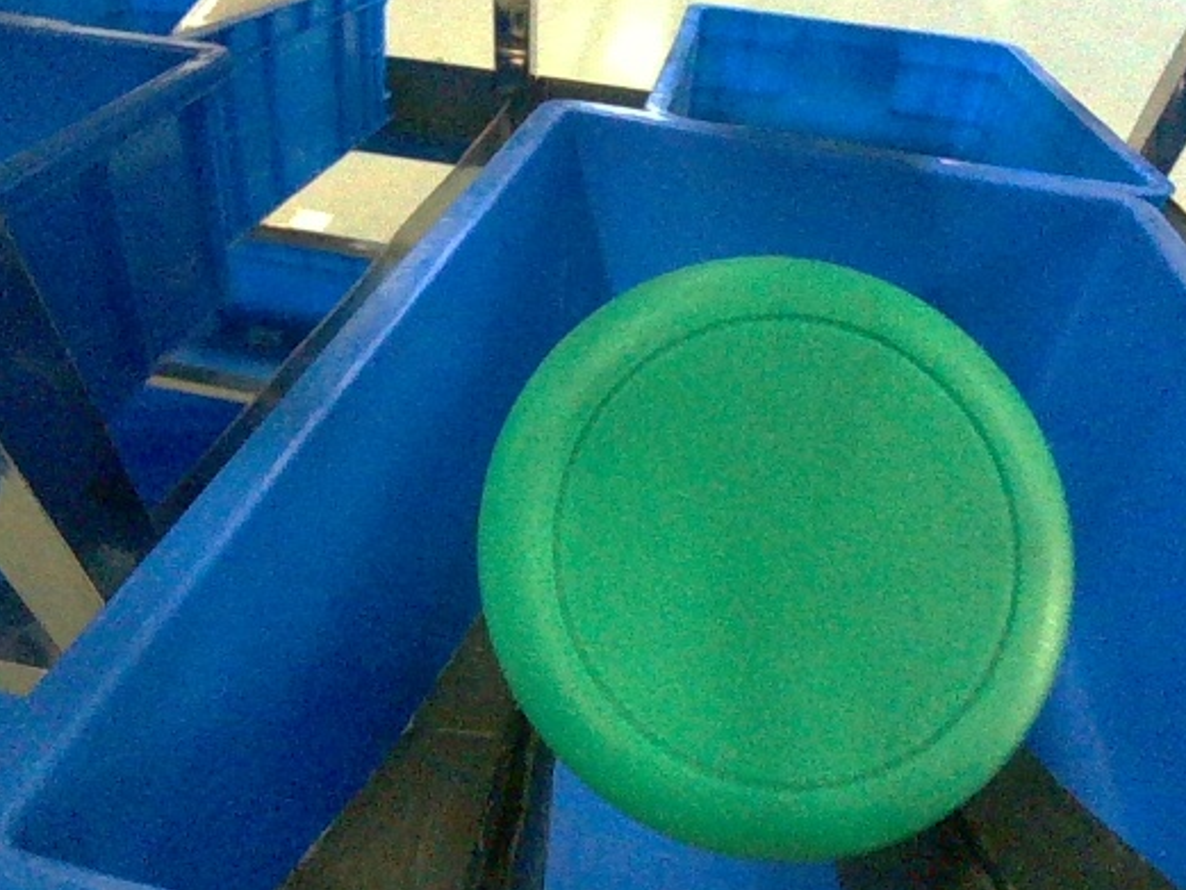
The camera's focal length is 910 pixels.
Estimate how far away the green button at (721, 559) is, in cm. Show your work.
Actual span ≈ 4.2 cm
Opposite edges: (479, 559), (1073, 559)
Span in the image = 1073 - 479 = 594 px
Depth = focal length × actual span / span in the image = 910 × 4.2 / 594 = 6.4 cm
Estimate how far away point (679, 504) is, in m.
0.066
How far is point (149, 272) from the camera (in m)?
0.531
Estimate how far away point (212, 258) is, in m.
0.607
